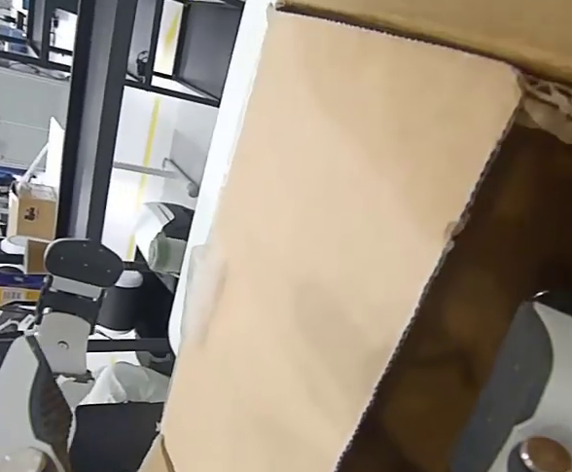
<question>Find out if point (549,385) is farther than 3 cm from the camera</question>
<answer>yes</answer>
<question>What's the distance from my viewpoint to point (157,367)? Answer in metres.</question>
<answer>I'd estimate 1.329 m.</answer>
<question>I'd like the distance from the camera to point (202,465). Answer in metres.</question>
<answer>Around 0.218 m.</answer>
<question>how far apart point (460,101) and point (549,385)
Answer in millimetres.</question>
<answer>roughly 62 mm</answer>
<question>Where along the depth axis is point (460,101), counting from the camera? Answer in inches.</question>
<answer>4.1 in, roughly.</answer>
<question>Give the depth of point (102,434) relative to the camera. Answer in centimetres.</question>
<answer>88.8 cm or so.</answer>
